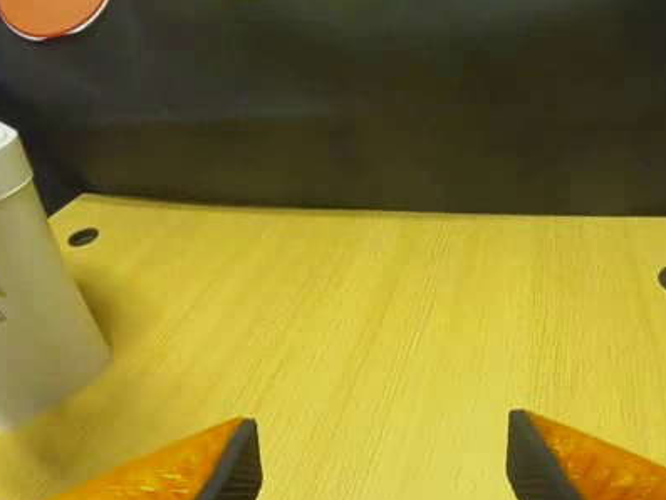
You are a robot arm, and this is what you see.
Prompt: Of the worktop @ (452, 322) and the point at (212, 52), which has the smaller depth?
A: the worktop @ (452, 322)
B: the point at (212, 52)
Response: A

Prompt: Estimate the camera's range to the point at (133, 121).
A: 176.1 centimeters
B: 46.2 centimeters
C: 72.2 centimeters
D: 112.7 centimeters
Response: C

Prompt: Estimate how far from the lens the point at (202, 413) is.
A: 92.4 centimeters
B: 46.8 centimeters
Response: B

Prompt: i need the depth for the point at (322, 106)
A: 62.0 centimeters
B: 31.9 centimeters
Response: A

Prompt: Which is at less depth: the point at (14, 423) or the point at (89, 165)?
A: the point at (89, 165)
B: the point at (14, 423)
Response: B

